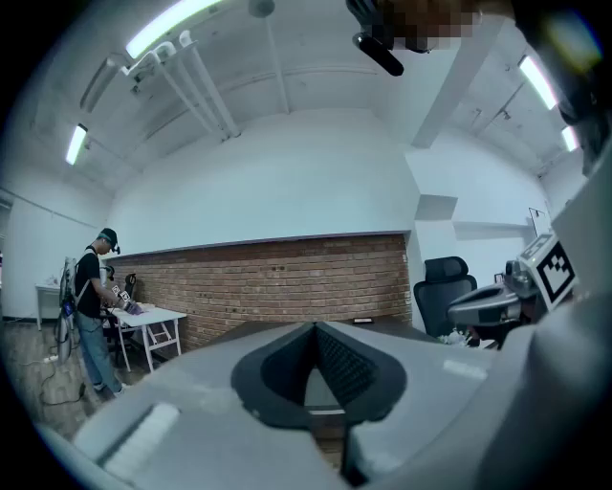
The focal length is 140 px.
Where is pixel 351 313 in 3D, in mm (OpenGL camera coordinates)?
(325, -508, -1036)

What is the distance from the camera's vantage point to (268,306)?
1.096 m

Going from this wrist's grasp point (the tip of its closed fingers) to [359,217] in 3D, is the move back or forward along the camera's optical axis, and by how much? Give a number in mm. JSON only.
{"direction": "forward", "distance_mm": 936}

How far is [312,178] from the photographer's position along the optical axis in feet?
3.759

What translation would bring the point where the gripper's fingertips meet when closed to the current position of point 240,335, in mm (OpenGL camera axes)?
(-440, -495, -661)

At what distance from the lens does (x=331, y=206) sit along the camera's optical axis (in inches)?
42.59

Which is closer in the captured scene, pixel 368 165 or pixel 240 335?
pixel 240 335

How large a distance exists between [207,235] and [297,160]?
1.062 metres

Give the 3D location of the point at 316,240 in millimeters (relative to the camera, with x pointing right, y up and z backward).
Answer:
(62, 60, -1177)

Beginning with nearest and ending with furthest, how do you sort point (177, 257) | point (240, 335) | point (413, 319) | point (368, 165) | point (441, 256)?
point (240, 335), point (441, 256), point (413, 319), point (368, 165), point (177, 257)

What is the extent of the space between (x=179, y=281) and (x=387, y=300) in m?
2.013

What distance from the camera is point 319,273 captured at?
44.19 inches

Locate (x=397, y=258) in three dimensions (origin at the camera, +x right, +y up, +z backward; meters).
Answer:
(0.732, -0.091, -1.091)

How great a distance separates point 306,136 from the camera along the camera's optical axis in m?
1.264

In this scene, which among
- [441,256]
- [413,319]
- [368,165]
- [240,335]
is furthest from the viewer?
[368,165]

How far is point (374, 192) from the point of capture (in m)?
1.077

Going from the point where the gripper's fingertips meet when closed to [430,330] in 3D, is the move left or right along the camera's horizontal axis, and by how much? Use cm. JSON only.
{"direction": "right", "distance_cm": 74.0}

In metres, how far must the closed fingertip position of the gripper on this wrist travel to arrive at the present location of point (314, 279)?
1.025

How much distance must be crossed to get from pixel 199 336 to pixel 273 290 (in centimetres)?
94.4

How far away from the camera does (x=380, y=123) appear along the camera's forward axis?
125.4 centimetres

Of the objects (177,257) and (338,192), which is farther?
(177,257)

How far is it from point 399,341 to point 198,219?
1.605 meters

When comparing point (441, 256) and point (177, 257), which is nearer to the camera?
point (441, 256)

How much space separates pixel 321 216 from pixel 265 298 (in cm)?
79.1

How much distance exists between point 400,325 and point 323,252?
762 mm

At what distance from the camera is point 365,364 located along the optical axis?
54 mm

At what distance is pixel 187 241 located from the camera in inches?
44.73
